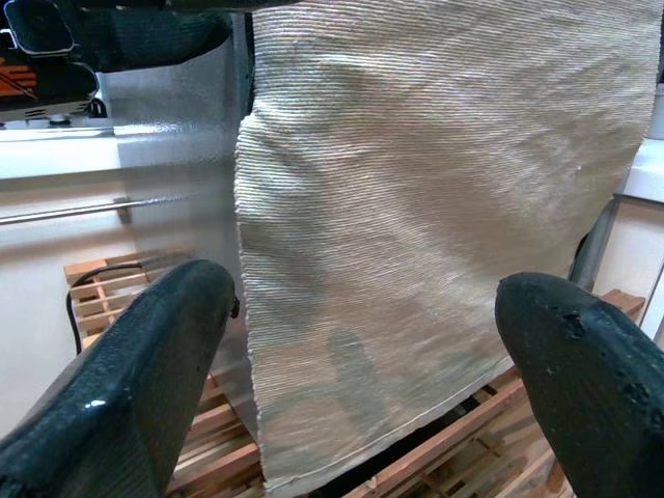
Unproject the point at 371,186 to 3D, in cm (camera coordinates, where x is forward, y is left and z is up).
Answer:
(20.7, -2.1, 2.8)

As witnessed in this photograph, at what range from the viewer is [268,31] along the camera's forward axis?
16.8 cm

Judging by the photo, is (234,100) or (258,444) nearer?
(234,100)

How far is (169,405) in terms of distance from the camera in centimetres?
7.0

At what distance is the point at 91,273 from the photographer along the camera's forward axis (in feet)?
1.886

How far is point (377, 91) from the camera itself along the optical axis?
0.188 metres

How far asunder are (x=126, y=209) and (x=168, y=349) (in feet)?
1.999

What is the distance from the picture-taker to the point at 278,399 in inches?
8.95

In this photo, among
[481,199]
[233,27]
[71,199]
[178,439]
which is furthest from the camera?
[71,199]

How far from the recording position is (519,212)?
286mm

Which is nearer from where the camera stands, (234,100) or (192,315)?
(192,315)

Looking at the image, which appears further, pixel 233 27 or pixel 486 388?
pixel 486 388

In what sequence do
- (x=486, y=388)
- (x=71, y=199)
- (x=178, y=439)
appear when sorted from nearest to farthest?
(x=178, y=439)
(x=486, y=388)
(x=71, y=199)

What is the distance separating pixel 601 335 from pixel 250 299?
0.535 ft

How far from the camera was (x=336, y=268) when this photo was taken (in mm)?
214

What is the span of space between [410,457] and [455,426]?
0.055 meters

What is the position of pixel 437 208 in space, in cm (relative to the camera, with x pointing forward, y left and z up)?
(24.0, -6.2, 2.0)

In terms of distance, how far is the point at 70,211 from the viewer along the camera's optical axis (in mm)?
569

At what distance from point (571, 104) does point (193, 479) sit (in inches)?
14.13

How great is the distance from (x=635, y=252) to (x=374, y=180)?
51.5 centimetres

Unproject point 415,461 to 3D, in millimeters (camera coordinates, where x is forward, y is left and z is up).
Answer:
(312, -64, -162)

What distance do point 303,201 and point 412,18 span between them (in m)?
0.094

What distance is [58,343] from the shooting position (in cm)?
61.5
